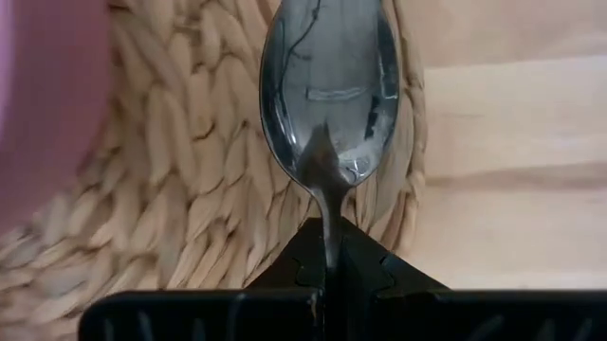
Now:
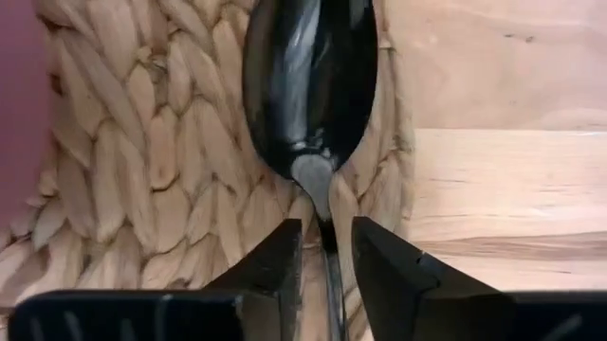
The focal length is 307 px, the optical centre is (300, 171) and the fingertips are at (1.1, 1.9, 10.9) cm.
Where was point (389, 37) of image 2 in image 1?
out of view
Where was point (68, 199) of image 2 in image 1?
[128, 150]
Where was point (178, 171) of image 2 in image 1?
[214, 121]
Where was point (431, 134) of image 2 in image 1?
[441, 73]
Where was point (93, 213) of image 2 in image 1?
[147, 161]
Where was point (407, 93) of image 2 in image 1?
[413, 33]
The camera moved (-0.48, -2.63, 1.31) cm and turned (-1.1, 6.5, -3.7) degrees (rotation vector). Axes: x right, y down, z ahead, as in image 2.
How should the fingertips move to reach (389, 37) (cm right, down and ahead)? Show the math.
Match in image 1: out of view, so can't triangulate
Depth ≈ 11.3 cm
Right of the camera = (x - centre x) * depth / focal length = (389 - 300) * 11.3 / 307 = 3.3 cm
Down from the camera = (y - centre y) * depth / focal length = (37 - 171) * 11.3 / 307 = -4.9 cm
From the fingertips = (right, down, depth) - fingertips = (3.3, -4.9, 11.3) - (1.1, 1.9, 10.9) = (2.2, -6.8, 0.4) cm
Between the fingers? no
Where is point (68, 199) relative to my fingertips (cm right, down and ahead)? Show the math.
Match in image 1: (128, 150)
Lens distortion: small
Corrected for the turn = (128, 150) rotated by (1.1, -6.5, 3.7) degrees = (81, 129)
Disparity in y = 129 - 199 = -70 px
Pixels from centre = 129 - 171 = -42 px
Depth = (focal length * move down - pixels from centre * move ahead) / disparity = (307 * (-2.63) - (-42) * 1.31) / (-70) = (-807.41 - (-55.02)) / (-70) = -752.39 / (-70) = 10.7 cm
Right of the camera = (x - centre x) * depth / focal length = (68 - 300) * 10.7 / 307 = -8.1 cm
Down from the camera = (y - centre y) * depth / focal length = (199 - 171) * 10.7 / 307 = 1.0 cm
From the fingertips = (right, down, depth) - fingertips = (-8.1, 1.0, 10.7) - (1.1, 1.9, 10.9) = (-9.2, -0.9, -0.2) cm
Between the fingers? no
